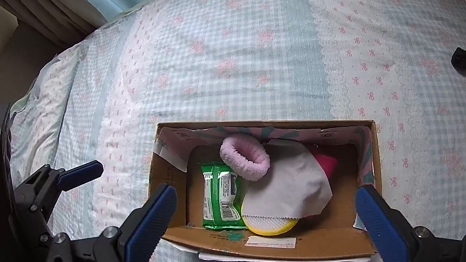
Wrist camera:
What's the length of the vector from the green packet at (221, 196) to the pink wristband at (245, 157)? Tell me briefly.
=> Close to 7.1 cm.
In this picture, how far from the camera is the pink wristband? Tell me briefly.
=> 29.9 cm or so.
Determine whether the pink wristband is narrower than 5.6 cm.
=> no
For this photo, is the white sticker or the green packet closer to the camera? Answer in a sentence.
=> That's the white sticker.
